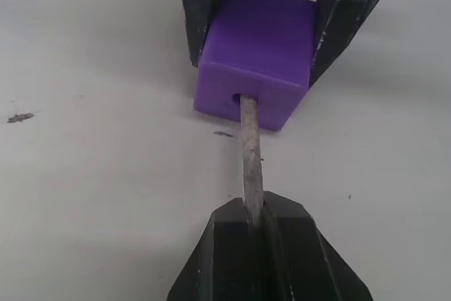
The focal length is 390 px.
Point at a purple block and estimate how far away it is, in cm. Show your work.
Position in the image: (259, 50)
Opposite edges: (205, 42), (310, 70)
Apparent span = √((310 − 205)² + (70 − 42)²) = 109 px
Real span ≈ 2.9 cm
Distance from the camera = focal length × real span / apparent span = 390 × 2.9 / 109 = 10.4 cm
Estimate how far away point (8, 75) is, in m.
0.12
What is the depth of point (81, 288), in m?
0.10
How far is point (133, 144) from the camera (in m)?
0.12
